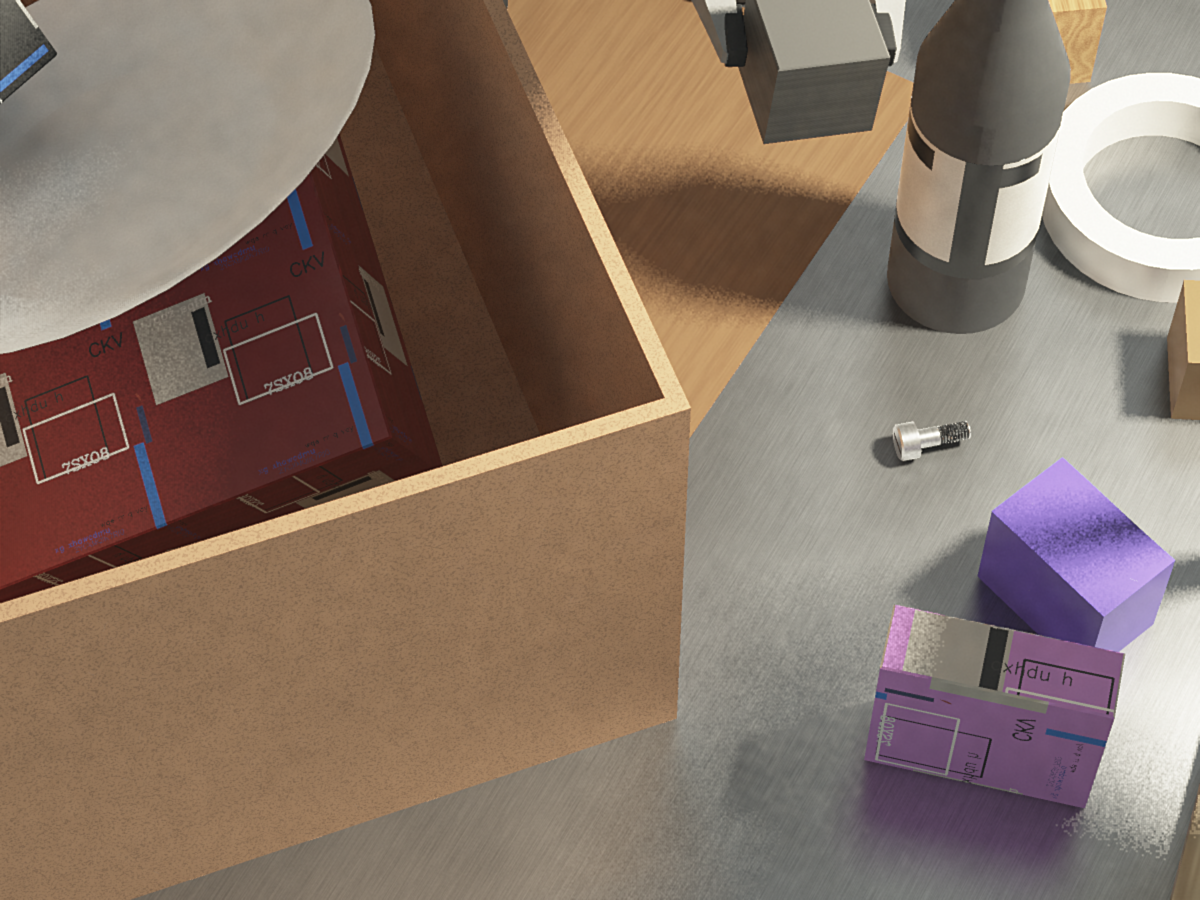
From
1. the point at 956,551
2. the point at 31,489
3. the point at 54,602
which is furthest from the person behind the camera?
the point at 956,551

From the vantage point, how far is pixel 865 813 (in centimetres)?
107.7

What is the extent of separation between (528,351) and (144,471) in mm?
173

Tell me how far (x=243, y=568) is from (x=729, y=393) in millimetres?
336

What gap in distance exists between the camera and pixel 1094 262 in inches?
47.39

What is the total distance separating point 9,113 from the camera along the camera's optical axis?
3.551 feet

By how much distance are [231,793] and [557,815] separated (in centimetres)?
13.2

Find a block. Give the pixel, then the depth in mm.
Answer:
[1074, 562], 1079 mm

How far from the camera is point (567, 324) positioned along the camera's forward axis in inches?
40.89

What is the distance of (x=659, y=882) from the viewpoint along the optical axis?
1062 mm

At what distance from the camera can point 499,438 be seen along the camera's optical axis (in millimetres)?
1166

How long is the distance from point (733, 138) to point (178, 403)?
32.2cm

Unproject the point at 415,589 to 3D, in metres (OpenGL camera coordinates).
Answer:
(-0.062, -0.047, -0.946)

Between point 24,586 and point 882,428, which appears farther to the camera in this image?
point 882,428

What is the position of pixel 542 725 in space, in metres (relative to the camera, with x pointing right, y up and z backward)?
(-0.022, -0.104, -1.063)

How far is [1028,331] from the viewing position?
1198 mm

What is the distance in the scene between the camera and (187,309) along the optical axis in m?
1.056

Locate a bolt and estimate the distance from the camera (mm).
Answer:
(926, 437), 1156 mm

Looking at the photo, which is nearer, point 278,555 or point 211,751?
point 278,555
